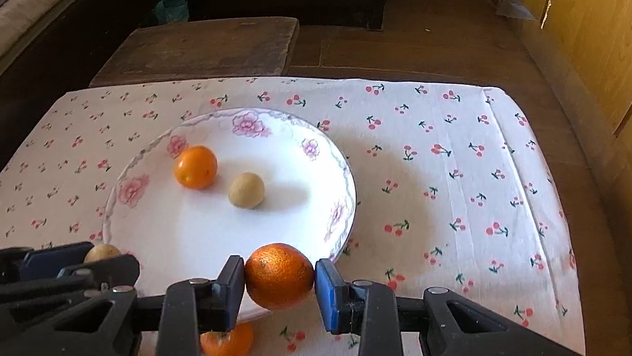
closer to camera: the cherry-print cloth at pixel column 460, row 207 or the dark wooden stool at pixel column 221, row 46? the cherry-print cloth
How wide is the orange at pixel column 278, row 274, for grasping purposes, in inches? about 1 in
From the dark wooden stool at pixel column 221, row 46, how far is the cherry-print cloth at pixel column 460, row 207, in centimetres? about 35 cm
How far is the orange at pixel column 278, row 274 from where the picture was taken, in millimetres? about 132 mm
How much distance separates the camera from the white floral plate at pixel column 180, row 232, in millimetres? about 258 mm
